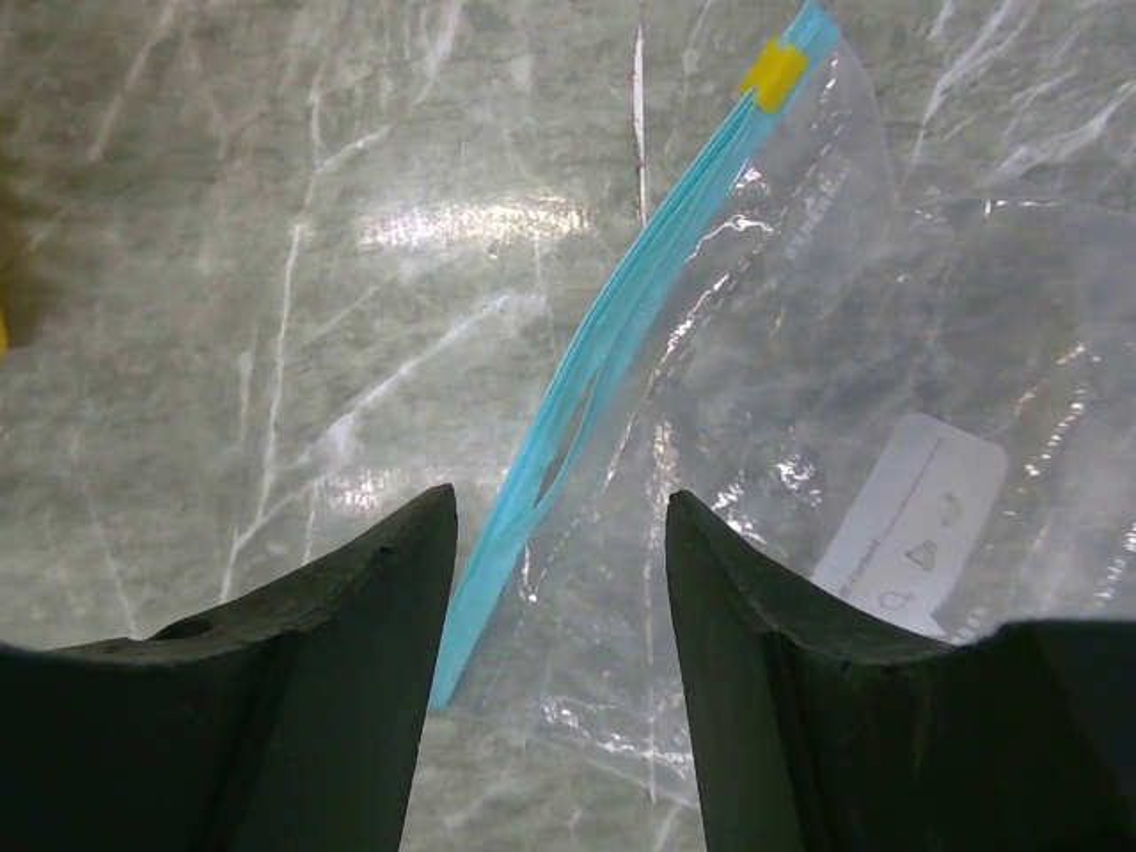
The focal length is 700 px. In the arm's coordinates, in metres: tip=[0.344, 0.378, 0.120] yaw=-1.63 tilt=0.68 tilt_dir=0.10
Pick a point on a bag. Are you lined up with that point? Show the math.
Bag: at (893, 389)
Where the gripper would land if it went straight down: (606, 417)
Gap right in the picture ≈ 0.098 m
Gap up in the picture ≈ 0.012 m
Picture right, in the arm's axes = (cos(yaw), sin(yaw)) = (cos(-1.63), sin(-1.63)) = (-0.059, -0.998)
Picture up, in the arm's axes = (-sin(yaw), cos(yaw)) = (0.998, -0.059)
Move = gap right × picture right + gap up × picture up = 0.098 × (-0.059, -0.998) + 0.012 × (0.998, -0.059) = (0.006, -0.099) m
New position = tip + move = (0.344, 0.378) + (0.006, -0.099) = (0.350, 0.279) m
Distance to move = √(0.006² + (-0.099)²) = 0.099 m
Lined up (within 0.02 m)? 0.099 ≥ 0.02, so no
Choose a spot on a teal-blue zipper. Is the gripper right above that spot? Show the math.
Teal-blue zipper: at (522, 513)
Where the gripper would land if it went straight down: (606, 417)
Gap right in the picture ≈ -0.030 m
Gap up in the picture ≈ -0.036 m
Picture right, in the arm's axes = (cos(yaw), sin(yaw)) = (cos(-1.63), sin(-1.63)) = (-0.059, -0.998)
Picture up, in the arm's axes = (-sin(yaw), cos(yaw)) = (0.998, -0.059)
Move = gap right × picture right + gap up × picture up = -0.030 × (-0.059, -0.998) + (-0.036) × (0.998, -0.059) = (-0.034, 0.032) m
New position = tip + move = (0.344, 0.378) + (-0.034, 0.032) = (0.310, 0.410) m
Distance to move = √((-0.034)² + 0.032²) = 0.047 m
Lined up (within 0.02 m)? 0.047 ≥ 0.02, so no
